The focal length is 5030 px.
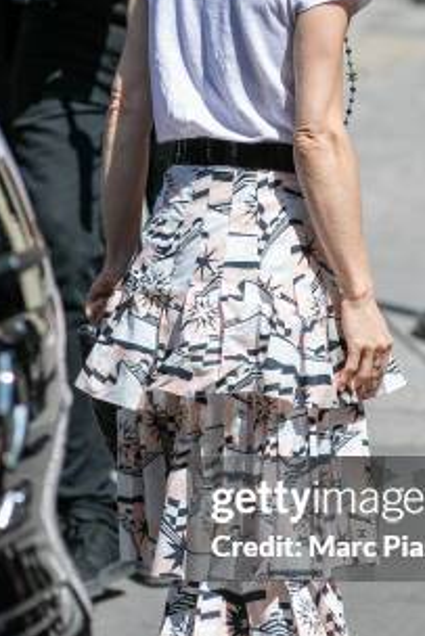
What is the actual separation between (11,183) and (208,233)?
1.70 metres

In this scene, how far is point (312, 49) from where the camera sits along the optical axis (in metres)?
7.55

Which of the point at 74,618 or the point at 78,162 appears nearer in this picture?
the point at 74,618

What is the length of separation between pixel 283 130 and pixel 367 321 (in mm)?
324

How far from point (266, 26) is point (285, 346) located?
1.60 ft

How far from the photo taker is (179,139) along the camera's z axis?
25.8 ft

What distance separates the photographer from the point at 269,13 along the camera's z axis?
25.0 feet

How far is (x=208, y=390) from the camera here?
770 cm

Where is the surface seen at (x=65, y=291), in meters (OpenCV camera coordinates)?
(-0.30, -0.05, 10.34)

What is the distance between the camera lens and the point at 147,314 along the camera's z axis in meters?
7.86

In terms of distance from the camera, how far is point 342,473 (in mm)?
7867

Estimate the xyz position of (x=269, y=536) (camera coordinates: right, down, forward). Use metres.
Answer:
(0.09, 0.34, 7.76)

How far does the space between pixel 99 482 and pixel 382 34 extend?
10.5m

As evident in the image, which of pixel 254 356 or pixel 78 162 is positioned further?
pixel 78 162

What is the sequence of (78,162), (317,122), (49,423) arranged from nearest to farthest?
(49,423) → (317,122) → (78,162)

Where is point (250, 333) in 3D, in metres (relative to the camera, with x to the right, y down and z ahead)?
(0.06, 0.02, 7.67)

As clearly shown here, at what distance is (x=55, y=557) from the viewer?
6.00m

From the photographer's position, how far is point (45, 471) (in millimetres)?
5986

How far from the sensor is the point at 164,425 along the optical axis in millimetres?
7927

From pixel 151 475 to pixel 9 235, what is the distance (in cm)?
202

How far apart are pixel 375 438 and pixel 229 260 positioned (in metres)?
4.79

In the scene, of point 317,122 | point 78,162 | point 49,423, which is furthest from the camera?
point 78,162

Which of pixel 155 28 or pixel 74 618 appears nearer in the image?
pixel 74 618
